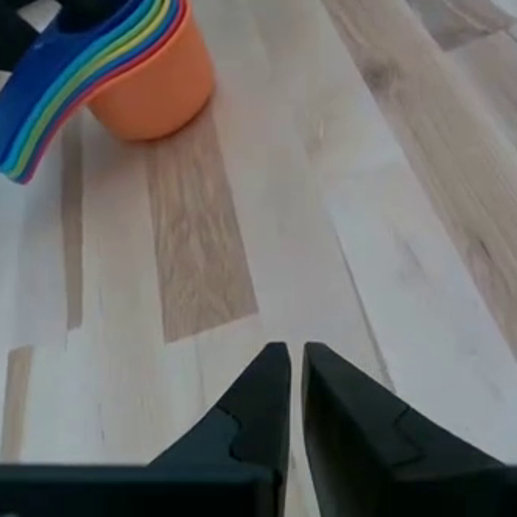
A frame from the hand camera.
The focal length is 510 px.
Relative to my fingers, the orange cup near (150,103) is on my left.
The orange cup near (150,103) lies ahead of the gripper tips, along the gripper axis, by 20 cm.
